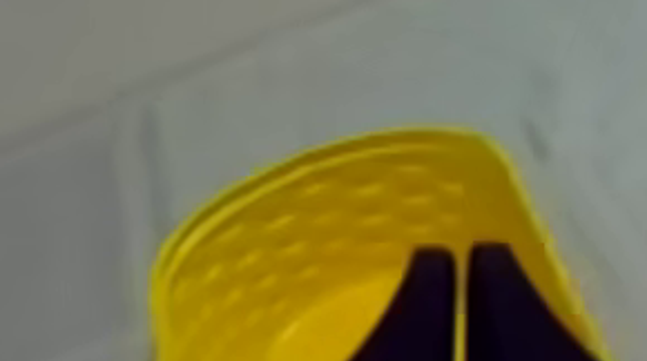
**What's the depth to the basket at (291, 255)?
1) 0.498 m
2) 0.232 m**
1

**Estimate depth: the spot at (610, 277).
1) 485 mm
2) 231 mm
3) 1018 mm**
1

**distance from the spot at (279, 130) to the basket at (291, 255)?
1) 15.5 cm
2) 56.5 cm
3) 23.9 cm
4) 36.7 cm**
1

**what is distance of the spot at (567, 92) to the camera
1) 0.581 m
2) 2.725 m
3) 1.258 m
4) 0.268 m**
1

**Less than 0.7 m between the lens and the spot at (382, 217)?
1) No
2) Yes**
2

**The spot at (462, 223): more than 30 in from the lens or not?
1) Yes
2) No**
2

